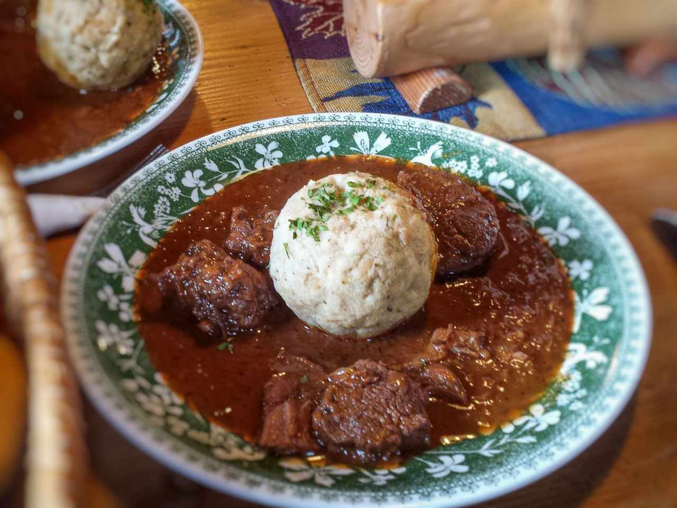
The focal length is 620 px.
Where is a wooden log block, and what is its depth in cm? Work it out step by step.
Position in the image: (432, 89)
Edge pixels: (395, 87), (471, 91)
Size in the image = √((471 - 395)² + (91 - 87)²) = 76 px
Real size ≈ 4.3 cm
Depth = focal length × real size / size in the image = 620 × 4.3 / 76 = 35.1 cm
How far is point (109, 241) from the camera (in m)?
0.35
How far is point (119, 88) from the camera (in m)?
0.32
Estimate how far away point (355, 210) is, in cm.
38.8
